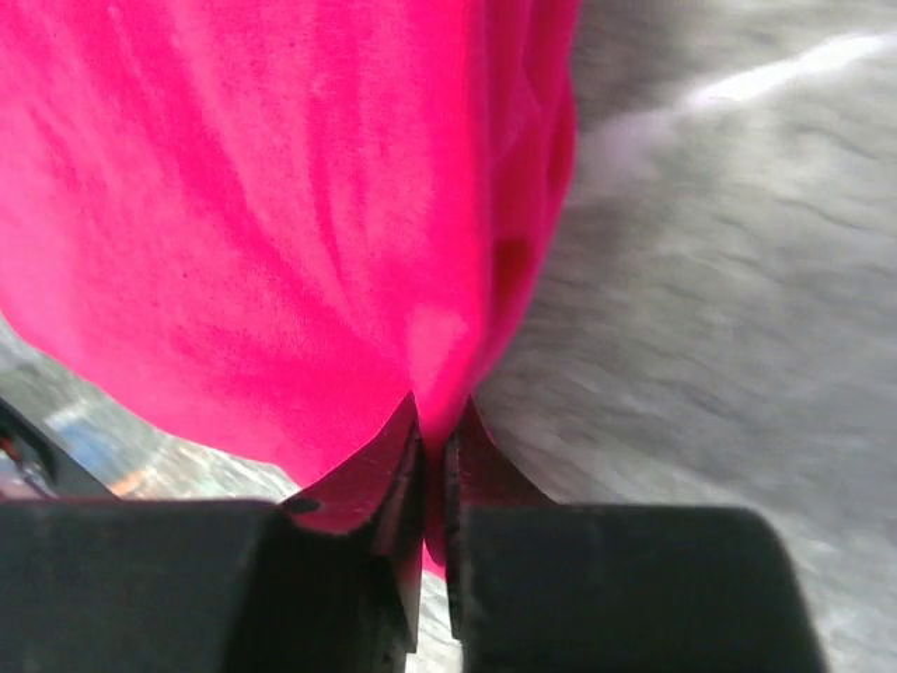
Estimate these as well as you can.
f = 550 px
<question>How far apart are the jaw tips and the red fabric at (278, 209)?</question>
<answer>about 68 mm</answer>
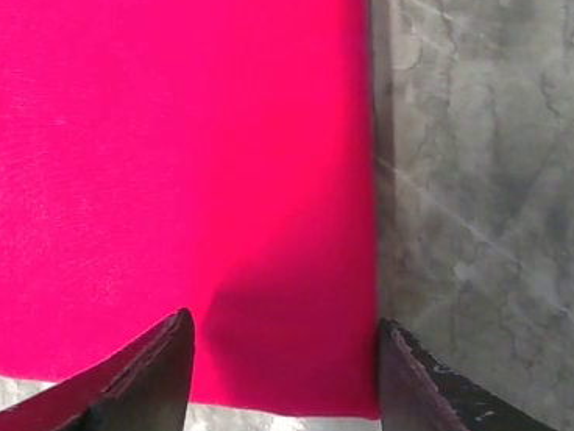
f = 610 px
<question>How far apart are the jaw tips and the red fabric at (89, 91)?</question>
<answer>about 95 mm</answer>
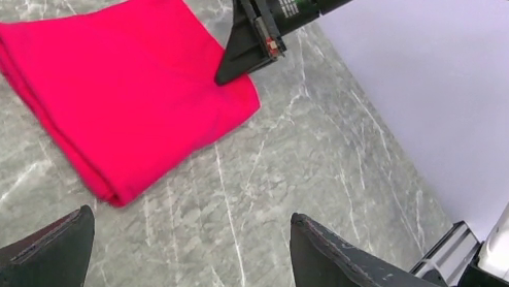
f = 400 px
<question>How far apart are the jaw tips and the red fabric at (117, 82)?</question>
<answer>about 349 mm</answer>
